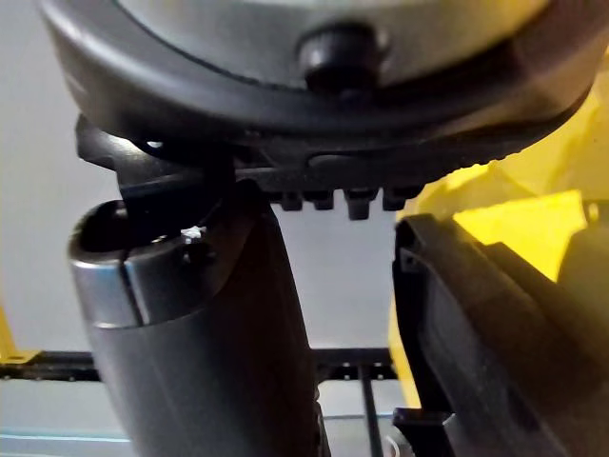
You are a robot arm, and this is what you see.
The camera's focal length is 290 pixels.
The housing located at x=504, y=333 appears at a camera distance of 0.101 meters.
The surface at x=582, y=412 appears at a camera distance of 0.074 meters.
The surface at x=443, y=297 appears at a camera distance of 0.137 meters.
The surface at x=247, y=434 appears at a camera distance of 0.067 meters.
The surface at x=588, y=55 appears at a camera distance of 0.051 meters.
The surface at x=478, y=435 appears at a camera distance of 0.112 meters.
